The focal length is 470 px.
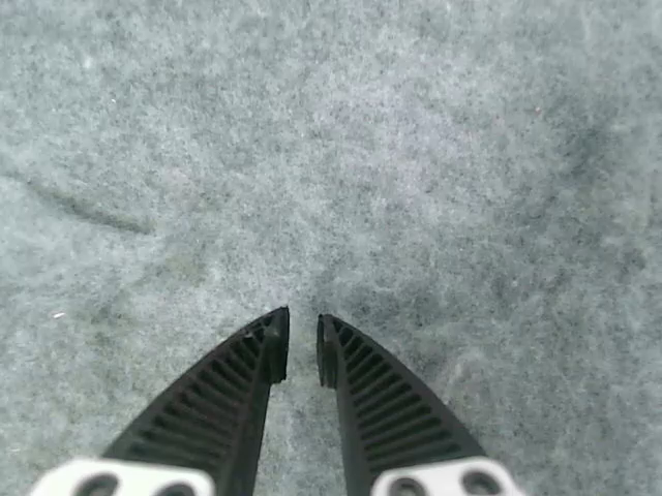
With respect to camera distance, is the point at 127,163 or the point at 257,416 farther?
the point at 127,163

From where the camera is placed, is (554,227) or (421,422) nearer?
(421,422)

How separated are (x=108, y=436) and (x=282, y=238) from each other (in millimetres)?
82

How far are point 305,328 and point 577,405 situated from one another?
8.5cm

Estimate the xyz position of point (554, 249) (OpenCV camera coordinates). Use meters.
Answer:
(0.067, 0.000, 0.146)

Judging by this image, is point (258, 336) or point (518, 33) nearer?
point (258, 336)

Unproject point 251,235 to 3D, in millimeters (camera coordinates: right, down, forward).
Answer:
(-28, -4, 147)

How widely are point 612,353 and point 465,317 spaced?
0.045 metres

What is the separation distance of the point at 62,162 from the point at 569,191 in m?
0.161

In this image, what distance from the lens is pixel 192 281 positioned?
152 millimetres

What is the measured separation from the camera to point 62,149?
0.150 metres

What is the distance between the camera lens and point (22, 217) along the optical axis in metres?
0.145

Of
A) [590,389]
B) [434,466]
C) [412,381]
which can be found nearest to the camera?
[434,466]

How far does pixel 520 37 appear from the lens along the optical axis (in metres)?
0.152

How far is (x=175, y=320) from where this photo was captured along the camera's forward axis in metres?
0.150

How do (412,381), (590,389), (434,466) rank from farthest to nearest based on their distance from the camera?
(590,389)
(412,381)
(434,466)

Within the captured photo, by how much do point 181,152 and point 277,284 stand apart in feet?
0.173

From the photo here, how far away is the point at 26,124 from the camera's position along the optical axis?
0.150m

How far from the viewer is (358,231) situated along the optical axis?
147mm

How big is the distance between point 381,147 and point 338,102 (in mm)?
20

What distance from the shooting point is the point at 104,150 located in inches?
5.92

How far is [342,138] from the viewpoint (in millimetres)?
150

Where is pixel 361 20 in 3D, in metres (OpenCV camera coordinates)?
(0.007, -0.075, 0.154)
